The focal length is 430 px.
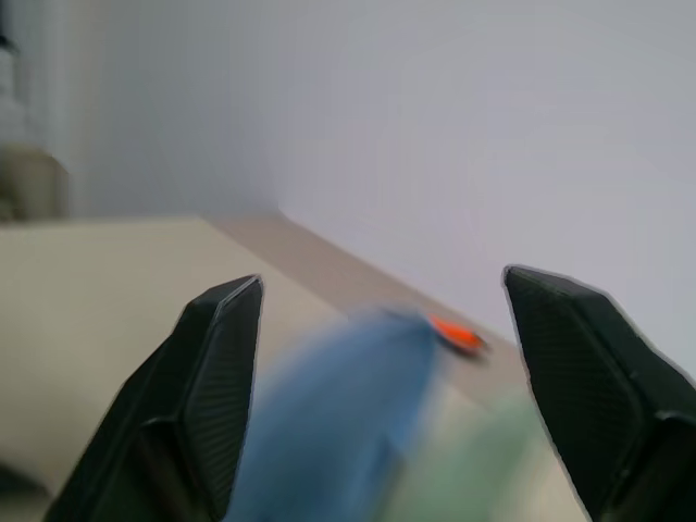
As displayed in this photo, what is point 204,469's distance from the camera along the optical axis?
64 millimetres

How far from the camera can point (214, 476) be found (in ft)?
0.219

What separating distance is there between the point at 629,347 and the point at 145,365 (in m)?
0.073

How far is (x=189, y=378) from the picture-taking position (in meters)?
0.061

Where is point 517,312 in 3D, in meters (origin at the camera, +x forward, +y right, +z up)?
(0.095, 0.039, -0.011)

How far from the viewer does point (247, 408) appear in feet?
0.280

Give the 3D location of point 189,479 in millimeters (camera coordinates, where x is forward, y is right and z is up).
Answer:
(62, -22, -32)

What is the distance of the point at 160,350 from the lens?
0.067 meters

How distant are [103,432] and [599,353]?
0.072 m

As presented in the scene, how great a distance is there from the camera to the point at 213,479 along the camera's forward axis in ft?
0.217

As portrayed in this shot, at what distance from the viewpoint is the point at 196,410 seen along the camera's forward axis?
6.0 cm

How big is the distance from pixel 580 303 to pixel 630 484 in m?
0.027

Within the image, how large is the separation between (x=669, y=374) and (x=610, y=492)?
0.020 metres

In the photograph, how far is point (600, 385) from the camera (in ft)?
0.210

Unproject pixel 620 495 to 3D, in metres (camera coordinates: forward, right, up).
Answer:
(0.063, 0.041, -0.035)

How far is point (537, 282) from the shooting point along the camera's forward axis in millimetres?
84
